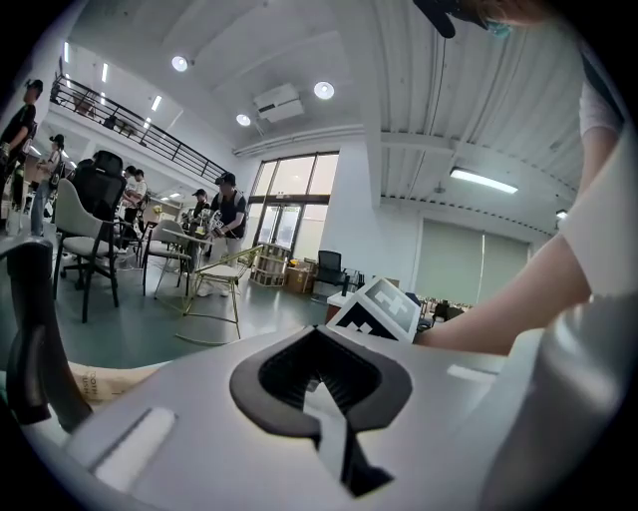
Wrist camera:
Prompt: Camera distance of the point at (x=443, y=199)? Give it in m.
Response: 2.61m, roughly.

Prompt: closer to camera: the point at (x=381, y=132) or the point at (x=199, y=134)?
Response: The point at (x=381, y=132) is closest.

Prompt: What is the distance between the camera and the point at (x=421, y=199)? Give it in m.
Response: That's 2.93m.

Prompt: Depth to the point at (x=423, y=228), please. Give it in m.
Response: Approximately 3.11m.

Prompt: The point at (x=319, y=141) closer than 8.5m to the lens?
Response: yes

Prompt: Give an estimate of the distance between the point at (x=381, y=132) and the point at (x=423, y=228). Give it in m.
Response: Roughly 2.49m.

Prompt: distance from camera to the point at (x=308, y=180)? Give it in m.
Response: I'd say 4.70m.

